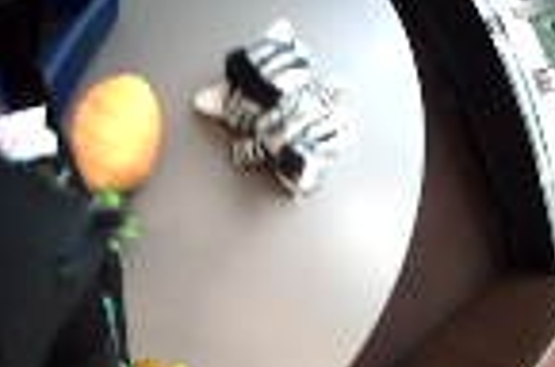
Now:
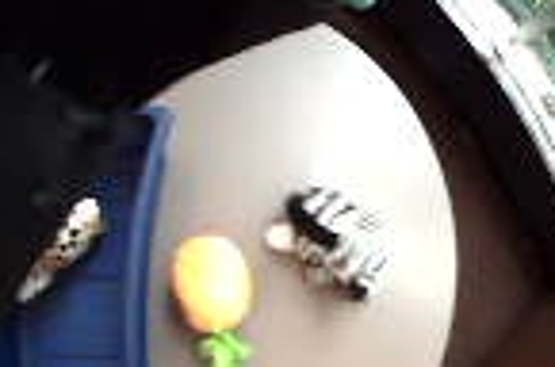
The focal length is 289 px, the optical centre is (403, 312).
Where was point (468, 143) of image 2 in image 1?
[450, 104]
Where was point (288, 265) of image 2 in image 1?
[215, 136]
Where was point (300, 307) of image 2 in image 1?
[216, 187]
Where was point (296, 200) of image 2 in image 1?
[239, 54]
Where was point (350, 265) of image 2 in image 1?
[287, 130]
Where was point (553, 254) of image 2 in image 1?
[518, 233]
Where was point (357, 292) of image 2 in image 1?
[288, 163]
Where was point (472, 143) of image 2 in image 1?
[454, 105]
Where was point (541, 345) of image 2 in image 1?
[496, 320]
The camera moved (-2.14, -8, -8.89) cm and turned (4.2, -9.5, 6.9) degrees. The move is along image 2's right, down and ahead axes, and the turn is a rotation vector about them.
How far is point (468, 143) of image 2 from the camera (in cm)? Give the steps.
Match in image 1: (450, 104)
Lens distortion: too large to triangulate
Depth ≈ 117.9 cm
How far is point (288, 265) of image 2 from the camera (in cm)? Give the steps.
Match in image 1: (215, 136)
Lens distortion: too large to triangulate
Depth ≈ 36.8 cm
